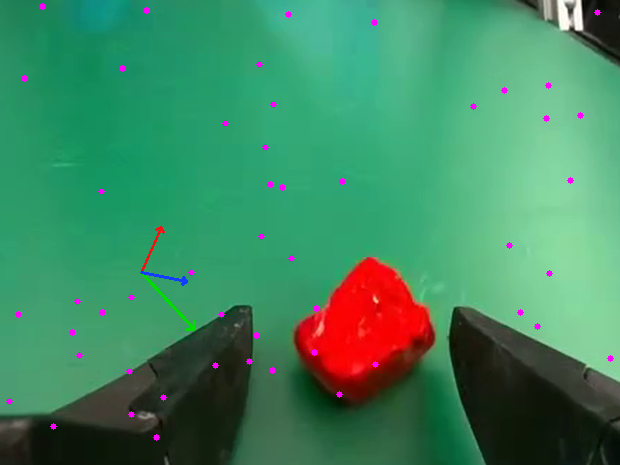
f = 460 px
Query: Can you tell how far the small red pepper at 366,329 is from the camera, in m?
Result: 0.100 m
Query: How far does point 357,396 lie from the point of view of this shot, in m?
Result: 0.098 m
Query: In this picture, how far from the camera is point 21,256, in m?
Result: 0.127 m
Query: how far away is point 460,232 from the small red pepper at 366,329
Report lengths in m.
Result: 0.065 m
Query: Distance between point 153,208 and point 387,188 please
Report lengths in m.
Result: 0.079 m
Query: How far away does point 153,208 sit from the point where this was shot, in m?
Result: 0.146 m
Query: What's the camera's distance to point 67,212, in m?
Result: 0.142 m
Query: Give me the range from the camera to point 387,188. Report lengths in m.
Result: 0.162 m
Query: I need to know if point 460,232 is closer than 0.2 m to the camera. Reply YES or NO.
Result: YES
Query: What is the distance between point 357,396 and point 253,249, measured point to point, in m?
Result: 0.056 m
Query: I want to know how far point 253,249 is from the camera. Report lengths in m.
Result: 0.136 m
